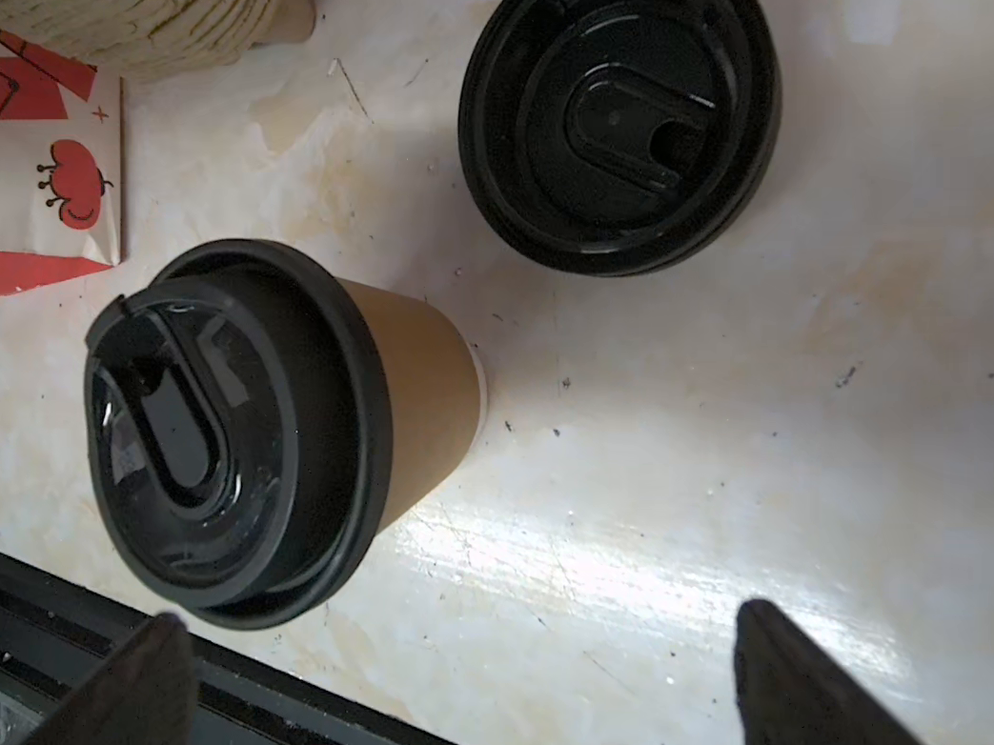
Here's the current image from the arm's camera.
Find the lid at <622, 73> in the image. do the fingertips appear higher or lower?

Lower.

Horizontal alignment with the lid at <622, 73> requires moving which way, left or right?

right

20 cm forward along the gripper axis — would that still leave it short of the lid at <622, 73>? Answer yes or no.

No.

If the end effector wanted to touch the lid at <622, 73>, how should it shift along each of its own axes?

Right 4.7 cm, up 5.3 cm, forward 13.8 cm.

